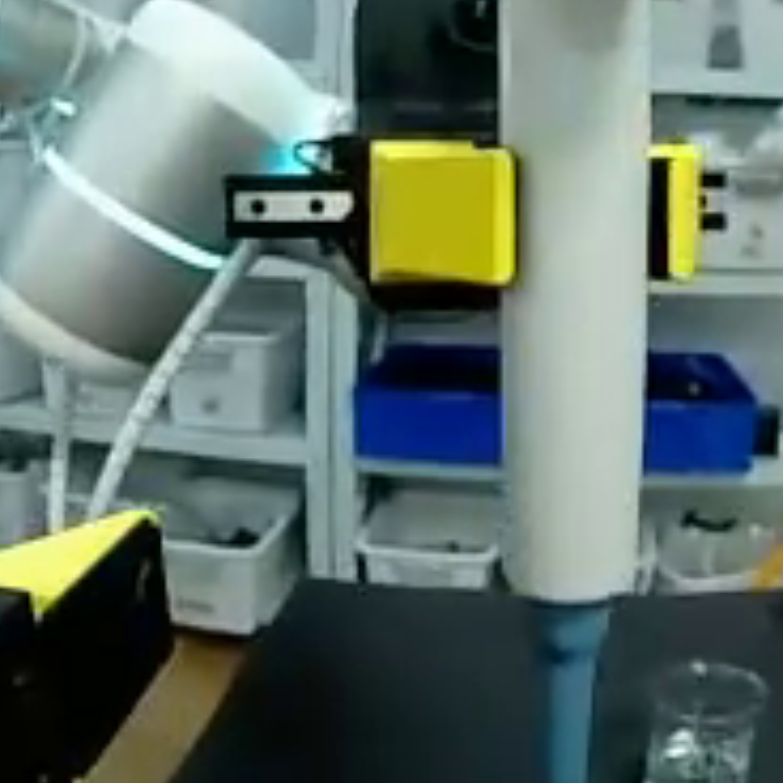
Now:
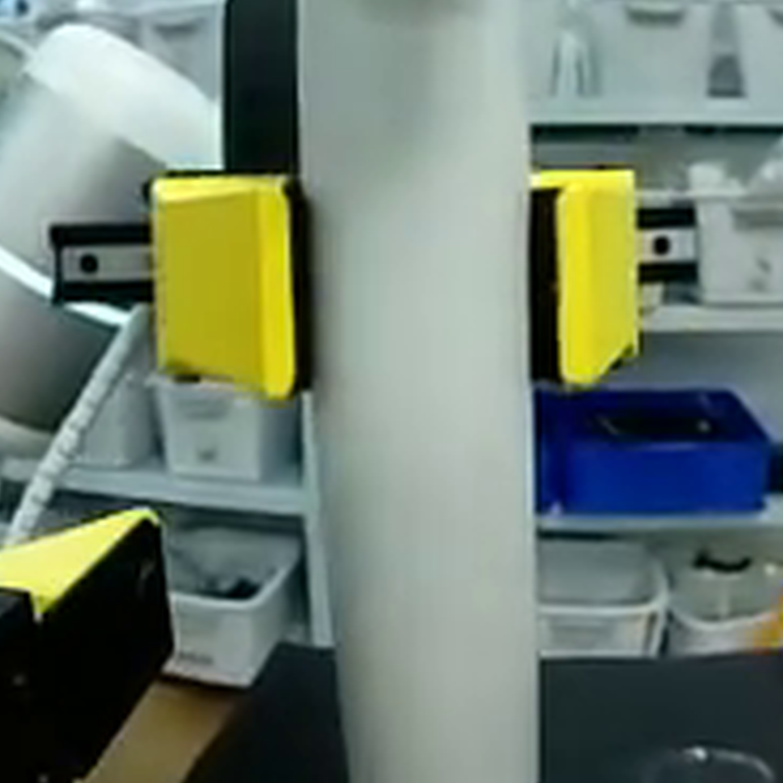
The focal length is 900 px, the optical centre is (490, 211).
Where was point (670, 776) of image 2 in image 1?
[674, 688]
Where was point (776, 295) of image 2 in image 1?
[768, 262]
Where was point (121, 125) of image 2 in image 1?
[214, 87]
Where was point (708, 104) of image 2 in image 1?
[708, 75]
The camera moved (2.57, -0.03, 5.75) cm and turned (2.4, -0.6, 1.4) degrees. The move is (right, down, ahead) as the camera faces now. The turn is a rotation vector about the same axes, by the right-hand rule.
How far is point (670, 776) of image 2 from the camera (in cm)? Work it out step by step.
Same point in image 1: (674, 688)
Lens distortion: too large to triangulate
Depth ≈ 38.2 cm
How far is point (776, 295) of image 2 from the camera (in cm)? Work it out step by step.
Same point in image 1: (768, 262)
Lens distortion: too large to triangulate
Depth ≈ 173.5 cm
